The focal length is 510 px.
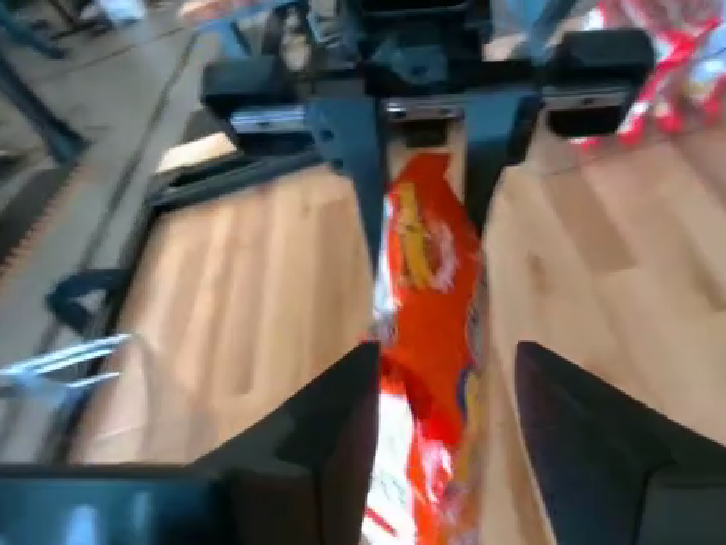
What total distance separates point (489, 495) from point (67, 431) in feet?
1.325

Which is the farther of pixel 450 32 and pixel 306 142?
pixel 306 142

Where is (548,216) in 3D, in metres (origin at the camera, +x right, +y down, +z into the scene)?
(0.181, -0.055, 0.479)

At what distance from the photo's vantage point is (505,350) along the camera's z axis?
1.309 ft

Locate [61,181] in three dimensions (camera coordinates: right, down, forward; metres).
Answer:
(-1.836, -0.555, 3.266)

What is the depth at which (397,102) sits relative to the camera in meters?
0.216

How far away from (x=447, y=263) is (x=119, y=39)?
5.834 metres

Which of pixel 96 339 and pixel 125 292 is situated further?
pixel 125 292

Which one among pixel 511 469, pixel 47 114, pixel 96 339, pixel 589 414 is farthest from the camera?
pixel 47 114

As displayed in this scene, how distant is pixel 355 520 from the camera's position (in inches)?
3.18

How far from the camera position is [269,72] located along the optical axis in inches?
8.26

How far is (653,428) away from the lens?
6.5 centimetres

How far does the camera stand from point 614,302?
391 millimetres

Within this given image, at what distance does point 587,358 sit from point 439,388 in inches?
11.44

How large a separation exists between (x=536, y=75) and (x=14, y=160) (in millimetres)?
4410

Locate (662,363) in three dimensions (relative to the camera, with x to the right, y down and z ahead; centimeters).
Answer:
(21.6, 6.5, 34.4)

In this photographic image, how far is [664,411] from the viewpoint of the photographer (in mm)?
322

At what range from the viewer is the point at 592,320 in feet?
1.272

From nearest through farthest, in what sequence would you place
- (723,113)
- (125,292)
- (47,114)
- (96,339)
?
(723,113), (96,339), (125,292), (47,114)

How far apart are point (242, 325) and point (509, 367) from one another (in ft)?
0.906

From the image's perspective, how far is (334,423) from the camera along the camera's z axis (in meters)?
0.069
